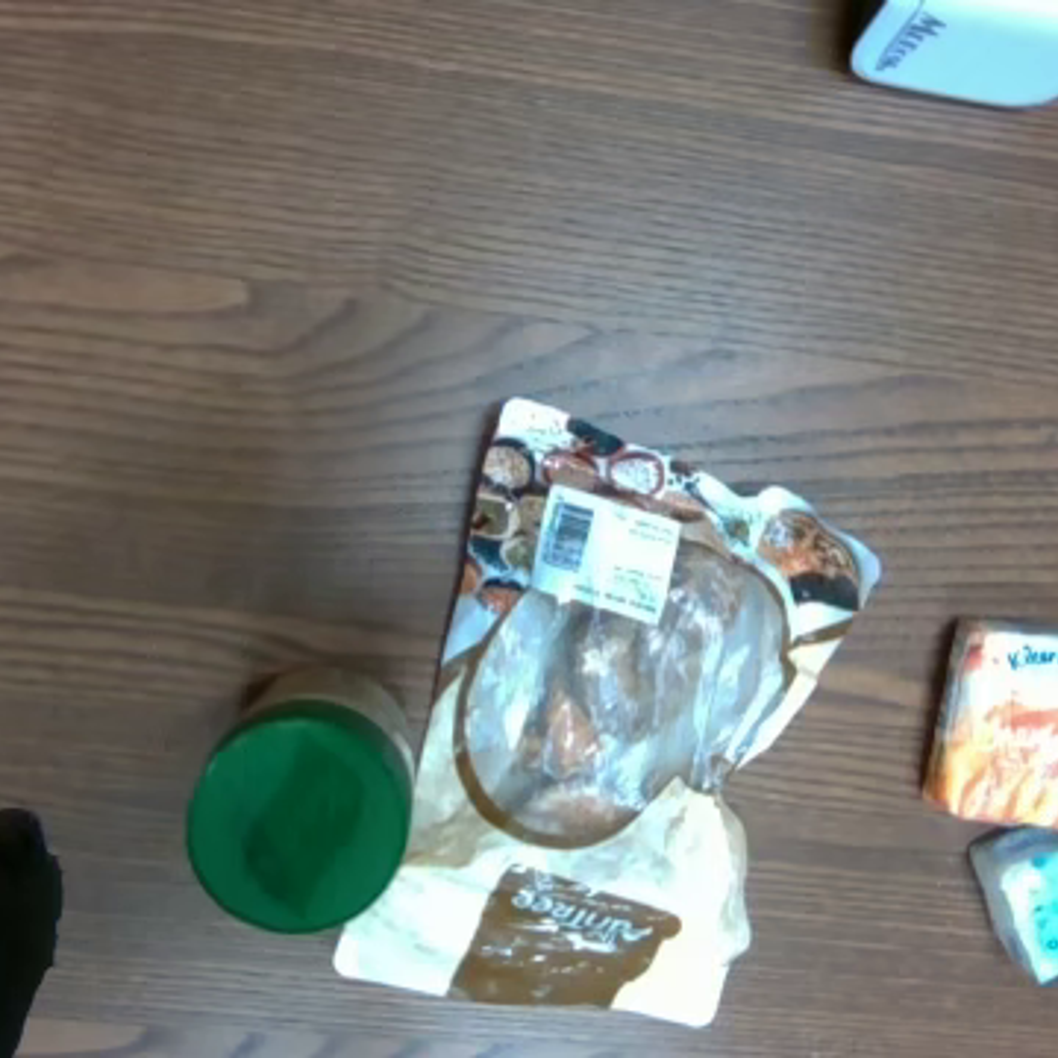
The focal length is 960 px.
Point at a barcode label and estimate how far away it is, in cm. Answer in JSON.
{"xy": [609, 545], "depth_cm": 34.0}
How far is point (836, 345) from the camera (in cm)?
37.9
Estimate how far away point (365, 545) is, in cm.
36.3
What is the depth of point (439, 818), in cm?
36.7
